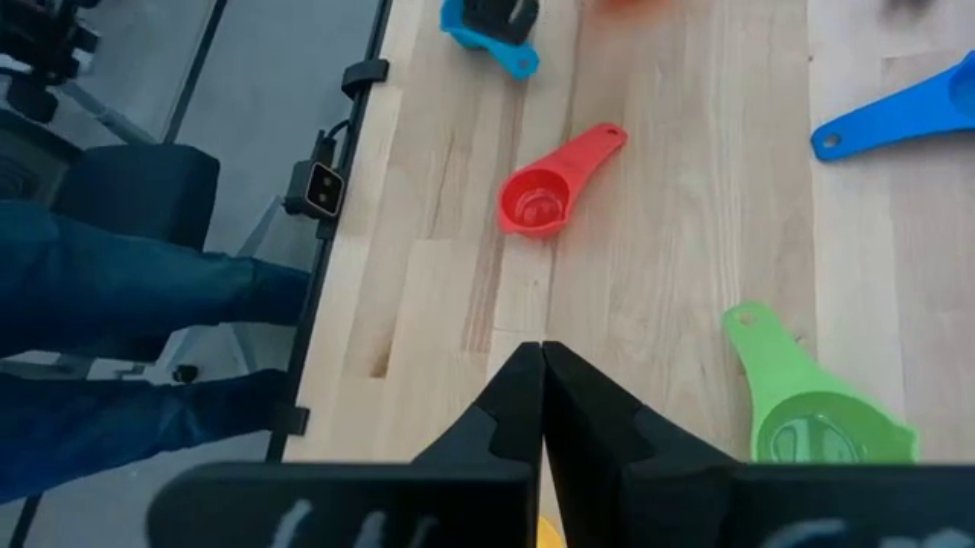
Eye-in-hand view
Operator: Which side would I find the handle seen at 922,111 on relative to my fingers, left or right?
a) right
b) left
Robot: a
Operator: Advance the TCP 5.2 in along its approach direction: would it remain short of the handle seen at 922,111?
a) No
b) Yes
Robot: b
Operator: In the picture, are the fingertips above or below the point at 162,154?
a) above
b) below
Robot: b
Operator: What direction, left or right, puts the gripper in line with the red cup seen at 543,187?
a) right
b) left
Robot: a
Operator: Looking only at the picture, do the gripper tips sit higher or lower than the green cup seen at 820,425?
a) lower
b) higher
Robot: b
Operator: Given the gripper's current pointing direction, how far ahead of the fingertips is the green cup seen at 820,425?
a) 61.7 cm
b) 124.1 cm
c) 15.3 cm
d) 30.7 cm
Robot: c
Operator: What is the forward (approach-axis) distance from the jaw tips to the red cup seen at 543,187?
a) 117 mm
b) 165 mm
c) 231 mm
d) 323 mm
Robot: d
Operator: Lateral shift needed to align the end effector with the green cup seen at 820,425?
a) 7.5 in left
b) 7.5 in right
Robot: b
